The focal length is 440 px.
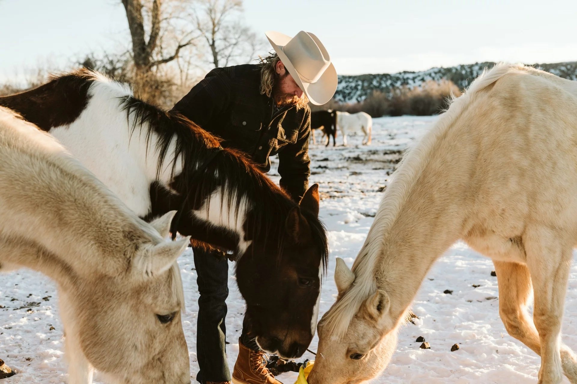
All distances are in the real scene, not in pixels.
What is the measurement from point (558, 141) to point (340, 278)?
159cm

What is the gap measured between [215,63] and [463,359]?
2536cm

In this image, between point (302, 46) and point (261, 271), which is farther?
point (302, 46)

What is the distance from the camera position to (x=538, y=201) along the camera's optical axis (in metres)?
2.62

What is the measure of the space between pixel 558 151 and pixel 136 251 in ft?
8.14

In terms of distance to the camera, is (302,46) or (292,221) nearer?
(292,221)

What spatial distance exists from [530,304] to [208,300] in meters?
2.23

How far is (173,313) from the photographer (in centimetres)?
181

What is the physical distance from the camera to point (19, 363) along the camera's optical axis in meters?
3.03

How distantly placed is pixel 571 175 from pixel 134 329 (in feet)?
8.41

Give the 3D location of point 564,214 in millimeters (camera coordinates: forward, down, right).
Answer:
(2602, 132, 1634)

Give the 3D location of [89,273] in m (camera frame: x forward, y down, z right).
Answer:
(1.73, 0.32, -0.78)

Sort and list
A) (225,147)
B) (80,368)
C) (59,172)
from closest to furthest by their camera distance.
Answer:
(59,172) → (80,368) → (225,147)

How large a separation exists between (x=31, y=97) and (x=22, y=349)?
1.86m

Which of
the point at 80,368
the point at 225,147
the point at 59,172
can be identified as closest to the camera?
the point at 59,172

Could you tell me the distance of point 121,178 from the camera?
2.41 meters

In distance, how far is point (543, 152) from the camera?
267 centimetres

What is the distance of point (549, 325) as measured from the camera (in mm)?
2562

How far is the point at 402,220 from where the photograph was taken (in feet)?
8.60

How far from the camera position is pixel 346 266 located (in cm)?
246

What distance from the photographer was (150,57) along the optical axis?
13.7m

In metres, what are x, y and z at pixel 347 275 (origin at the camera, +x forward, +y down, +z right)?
(2.49, 0.47, 0.33)

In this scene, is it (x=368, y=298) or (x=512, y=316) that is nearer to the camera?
(x=368, y=298)
